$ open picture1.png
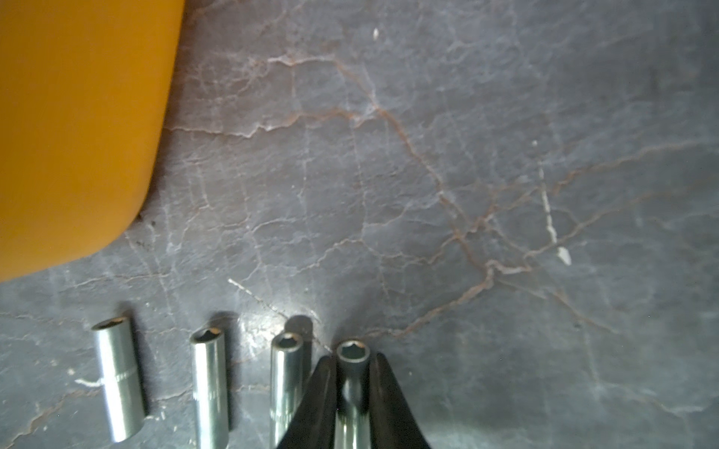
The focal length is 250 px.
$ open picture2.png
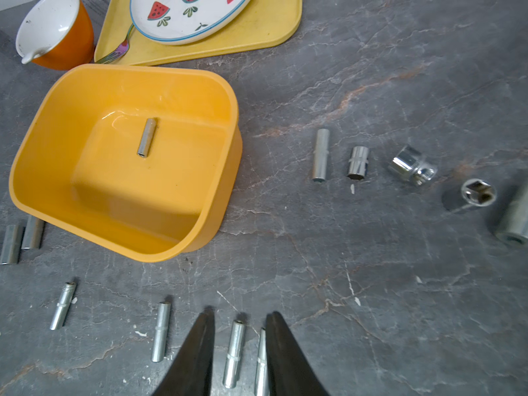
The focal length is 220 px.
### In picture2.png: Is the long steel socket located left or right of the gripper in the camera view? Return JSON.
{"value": "left"}

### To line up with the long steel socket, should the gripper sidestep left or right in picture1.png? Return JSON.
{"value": "left"}

